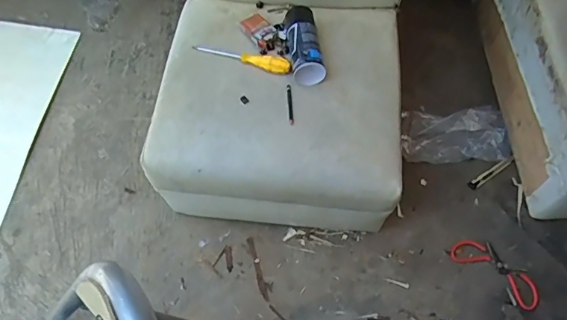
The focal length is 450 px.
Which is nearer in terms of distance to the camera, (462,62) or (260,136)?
(260,136)

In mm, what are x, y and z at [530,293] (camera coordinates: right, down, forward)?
(558, 301, 1028)

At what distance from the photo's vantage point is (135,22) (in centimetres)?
133.2

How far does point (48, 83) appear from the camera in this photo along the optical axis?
1258 millimetres

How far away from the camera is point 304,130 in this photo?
0.87 metres

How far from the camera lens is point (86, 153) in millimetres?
1175

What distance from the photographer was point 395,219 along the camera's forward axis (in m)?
1.10

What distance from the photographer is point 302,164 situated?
84.9 centimetres

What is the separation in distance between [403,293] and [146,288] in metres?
0.59

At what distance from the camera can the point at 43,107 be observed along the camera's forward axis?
1230 millimetres

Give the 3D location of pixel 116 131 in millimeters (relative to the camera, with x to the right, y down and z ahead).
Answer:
(-439, -73, 1191)

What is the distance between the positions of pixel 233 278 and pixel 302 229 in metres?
0.20

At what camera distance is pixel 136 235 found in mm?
1086

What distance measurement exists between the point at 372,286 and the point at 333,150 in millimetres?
382

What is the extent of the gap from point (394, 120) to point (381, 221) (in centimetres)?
28.5

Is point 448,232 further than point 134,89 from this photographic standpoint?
No

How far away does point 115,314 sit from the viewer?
28.6 centimetres

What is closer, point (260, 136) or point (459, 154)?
point (260, 136)

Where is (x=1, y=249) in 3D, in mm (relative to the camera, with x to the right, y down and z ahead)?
(-667, 211, 1076)

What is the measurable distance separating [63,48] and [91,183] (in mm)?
429

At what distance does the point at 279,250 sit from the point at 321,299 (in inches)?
5.77

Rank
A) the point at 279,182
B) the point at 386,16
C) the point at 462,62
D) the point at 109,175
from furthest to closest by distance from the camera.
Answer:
the point at 462,62 > the point at 109,175 > the point at 386,16 > the point at 279,182

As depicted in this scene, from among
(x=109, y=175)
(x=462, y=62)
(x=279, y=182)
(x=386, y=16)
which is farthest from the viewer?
(x=462, y=62)
